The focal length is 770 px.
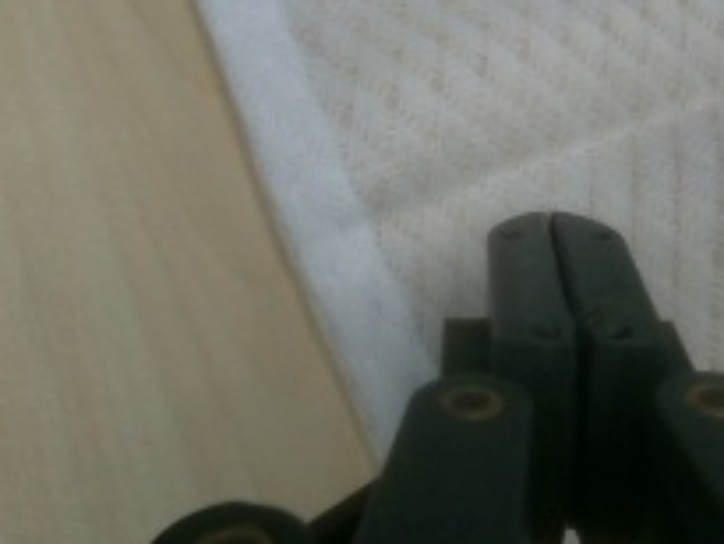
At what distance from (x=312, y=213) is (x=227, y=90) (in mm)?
32

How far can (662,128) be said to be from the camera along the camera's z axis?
4.87 inches

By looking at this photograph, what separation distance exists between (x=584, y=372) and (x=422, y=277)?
0.124ft

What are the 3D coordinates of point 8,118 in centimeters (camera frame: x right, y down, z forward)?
(-5.6, -2.5, 13.0)

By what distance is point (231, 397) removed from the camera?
0.398ft

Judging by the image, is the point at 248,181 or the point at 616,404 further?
the point at 248,181

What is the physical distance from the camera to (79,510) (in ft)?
0.395

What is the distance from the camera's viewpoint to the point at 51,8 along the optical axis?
5.20 inches

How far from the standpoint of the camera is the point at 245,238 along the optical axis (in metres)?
0.125

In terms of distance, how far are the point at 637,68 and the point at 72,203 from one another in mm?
96

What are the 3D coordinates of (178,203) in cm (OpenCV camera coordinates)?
(-2.8, -1.1, 12.6)

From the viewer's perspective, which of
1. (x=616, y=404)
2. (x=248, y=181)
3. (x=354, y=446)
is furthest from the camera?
(x=248, y=181)

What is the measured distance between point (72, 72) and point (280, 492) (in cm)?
7.5

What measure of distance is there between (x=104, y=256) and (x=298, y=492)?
0.048 metres

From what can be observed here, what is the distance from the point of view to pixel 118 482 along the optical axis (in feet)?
0.396

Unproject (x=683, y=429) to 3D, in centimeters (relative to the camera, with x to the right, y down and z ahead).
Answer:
(2.7, 1.3, 6.2)

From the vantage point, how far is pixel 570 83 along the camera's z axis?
12.0 cm

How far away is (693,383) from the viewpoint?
68 mm

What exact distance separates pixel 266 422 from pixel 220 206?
0.113ft

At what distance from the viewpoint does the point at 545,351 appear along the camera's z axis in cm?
7.3

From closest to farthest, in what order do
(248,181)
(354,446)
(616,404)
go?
(616,404) → (354,446) → (248,181)

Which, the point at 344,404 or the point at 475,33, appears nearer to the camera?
the point at 344,404
